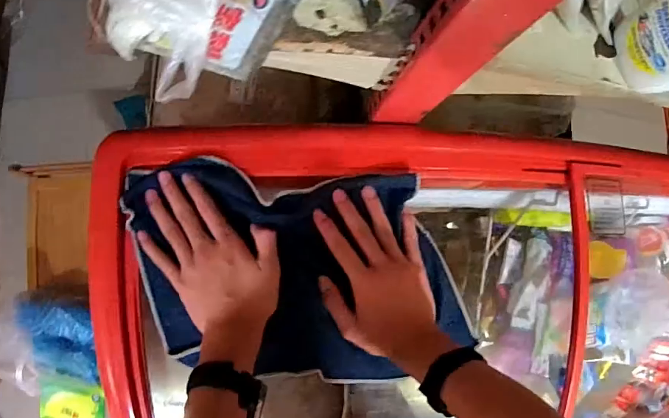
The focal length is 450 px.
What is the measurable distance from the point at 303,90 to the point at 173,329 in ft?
1.421

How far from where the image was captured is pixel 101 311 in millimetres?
447

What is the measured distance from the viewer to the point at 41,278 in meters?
0.704

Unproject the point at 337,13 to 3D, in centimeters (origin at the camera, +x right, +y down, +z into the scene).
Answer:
(0.1, -16.5, 35.6)

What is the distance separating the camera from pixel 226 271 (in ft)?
1.489

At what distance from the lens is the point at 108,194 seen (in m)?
0.462

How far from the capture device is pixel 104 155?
476 mm

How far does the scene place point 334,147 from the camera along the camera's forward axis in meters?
0.534

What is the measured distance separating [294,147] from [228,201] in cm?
11.1

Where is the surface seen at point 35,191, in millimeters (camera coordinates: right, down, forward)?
(-551, -41, 703)

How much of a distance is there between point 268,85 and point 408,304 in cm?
41.9

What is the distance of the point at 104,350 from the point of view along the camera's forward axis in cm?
45.1

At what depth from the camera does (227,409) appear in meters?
0.360

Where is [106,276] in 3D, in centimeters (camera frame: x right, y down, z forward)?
(-25.1, 6.9, 44.8)

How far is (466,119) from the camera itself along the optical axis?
765 millimetres
